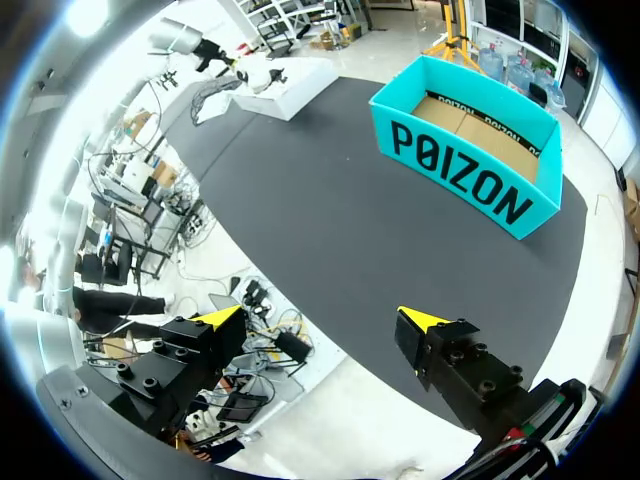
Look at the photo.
Depth-wise, the sneaker seen at x=255, y=73 or the surface at x=264, y=280: which comes first?
Options: the sneaker seen at x=255, y=73 | the surface at x=264, y=280
the sneaker seen at x=255, y=73
Depth-wise, the surface at x=267, y=107 or the surface at x=247, y=91: which comes first?
Options: the surface at x=267, y=107 | the surface at x=247, y=91
the surface at x=267, y=107
Depth-wise, the surface at x=245, y=99 or the surface at x=253, y=78: which comes first?
Options: the surface at x=253, y=78 | the surface at x=245, y=99
the surface at x=253, y=78
